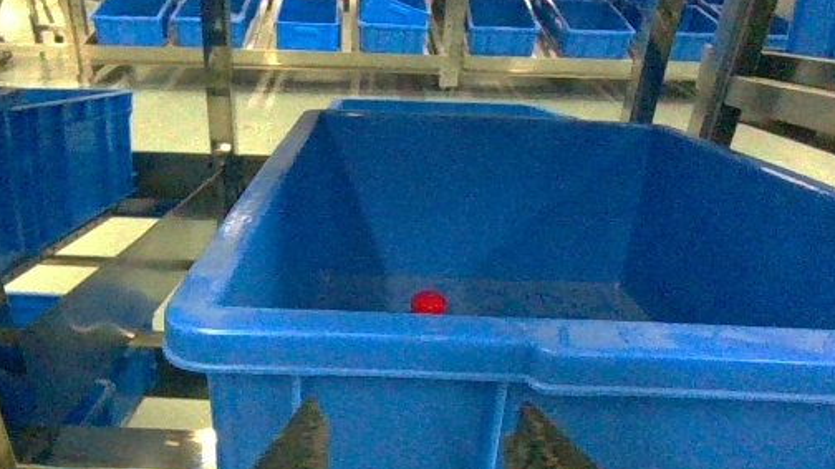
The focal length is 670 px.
Input: Is the blue bin @ x=729, y=430 left or right of the gripper, and by how much (centimetres)?
Output: Right: 11.2 centimetres.
Input: Hand frame: the blue bin @ x=729, y=430's up/down offset from the tool axis (centimetres)?
Output: Down: 8.6 centimetres.
Input: How far forward until the jaws are level with the blue bin @ x=729, y=430 (centimetres)?
Output: 8.9 centimetres.
